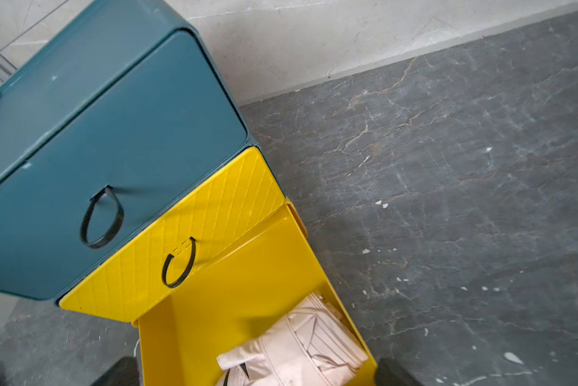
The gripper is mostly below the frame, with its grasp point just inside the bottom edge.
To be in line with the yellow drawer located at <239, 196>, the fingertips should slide 18 millimetres to the left.
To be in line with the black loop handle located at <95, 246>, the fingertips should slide 86 millimetres to the left.
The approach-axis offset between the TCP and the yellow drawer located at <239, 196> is 127 millimetres.
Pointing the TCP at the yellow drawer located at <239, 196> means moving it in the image up.
